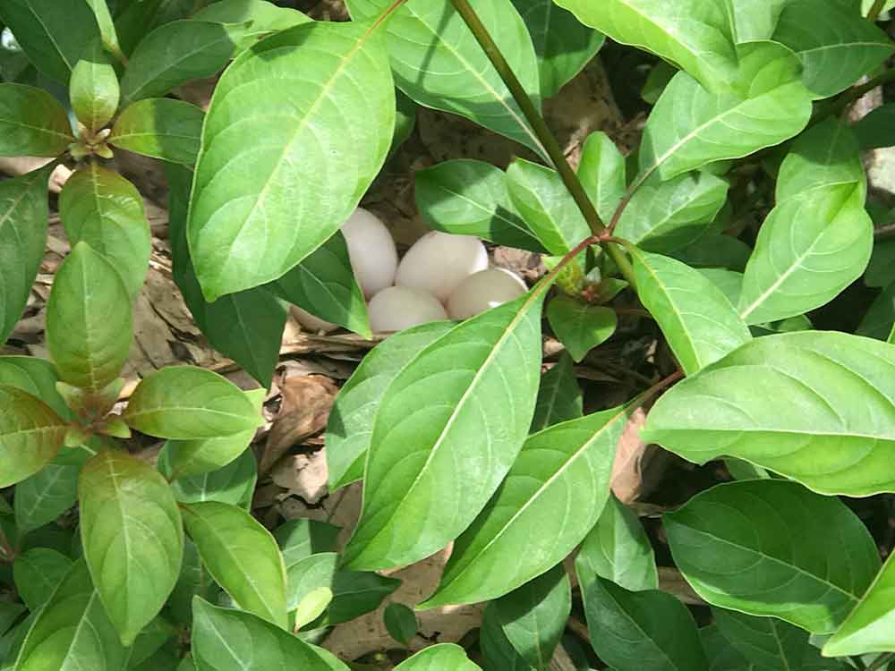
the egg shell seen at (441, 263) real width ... 41 mm
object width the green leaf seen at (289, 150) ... 66 mm
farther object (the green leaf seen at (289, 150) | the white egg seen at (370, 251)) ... the white egg
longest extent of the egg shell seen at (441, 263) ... 59 mm
